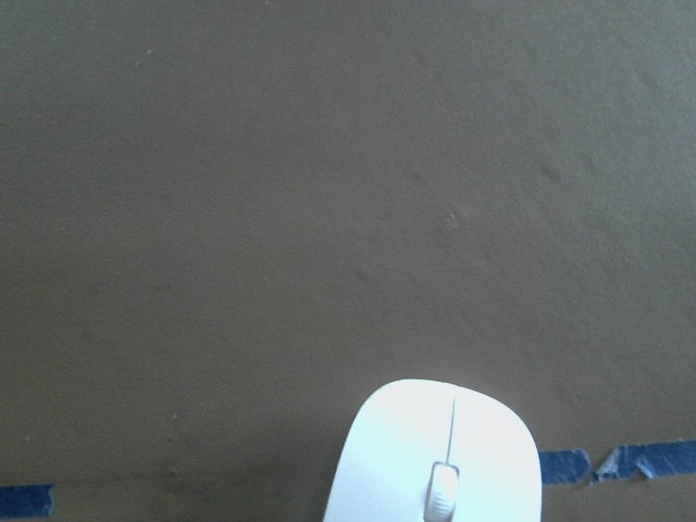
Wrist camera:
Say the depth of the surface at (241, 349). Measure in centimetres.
15.8
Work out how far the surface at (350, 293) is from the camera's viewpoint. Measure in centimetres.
15.9
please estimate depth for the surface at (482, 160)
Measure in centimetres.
16.1
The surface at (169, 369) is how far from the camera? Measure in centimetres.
15.8
